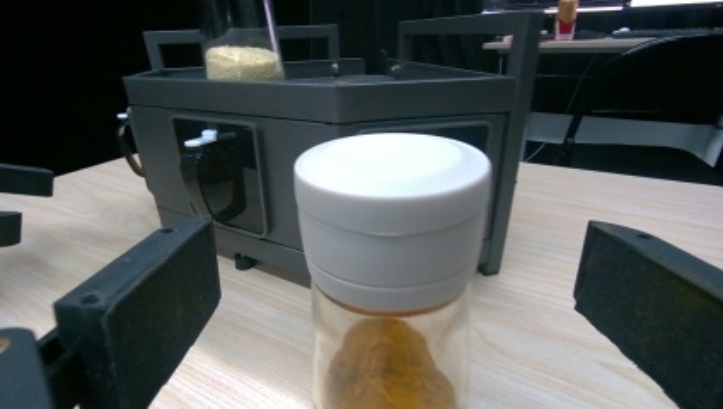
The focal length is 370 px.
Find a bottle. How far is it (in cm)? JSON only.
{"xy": [393, 188], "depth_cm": 8.4}
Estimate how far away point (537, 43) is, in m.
0.201
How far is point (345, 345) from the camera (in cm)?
10.3
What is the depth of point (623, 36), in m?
1.474
